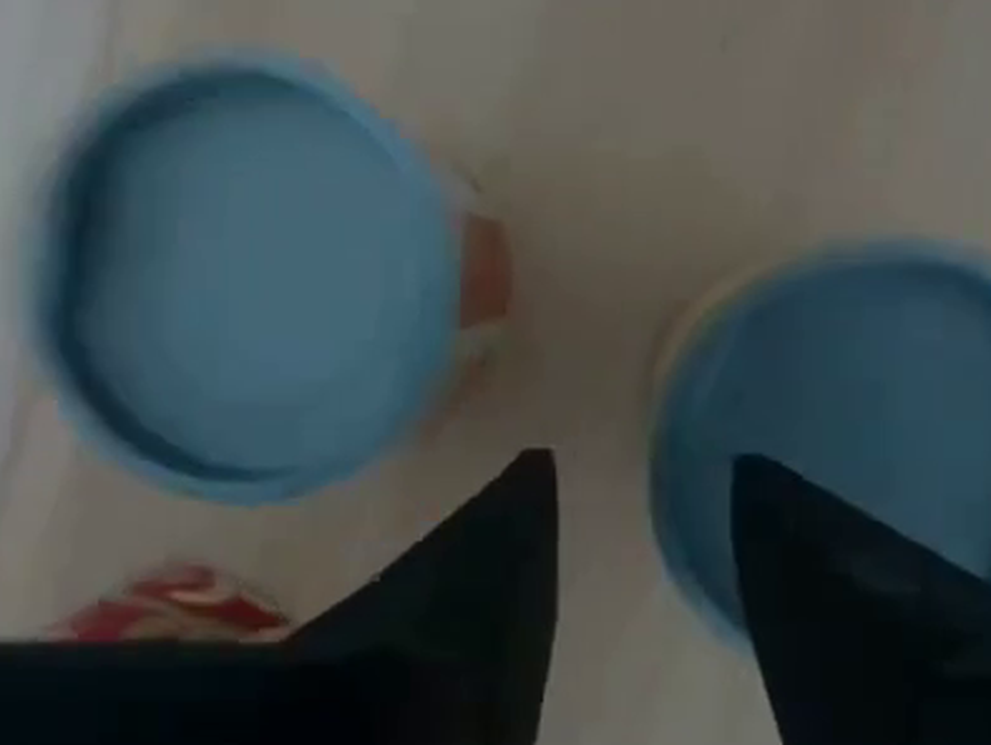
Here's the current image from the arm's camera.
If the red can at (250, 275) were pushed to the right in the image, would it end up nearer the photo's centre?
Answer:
Yes
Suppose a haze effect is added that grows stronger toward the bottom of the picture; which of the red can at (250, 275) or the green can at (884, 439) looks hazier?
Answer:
The green can
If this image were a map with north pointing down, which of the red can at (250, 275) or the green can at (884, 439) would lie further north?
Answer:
The green can
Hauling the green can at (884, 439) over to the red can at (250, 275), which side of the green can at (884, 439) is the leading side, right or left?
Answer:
Left
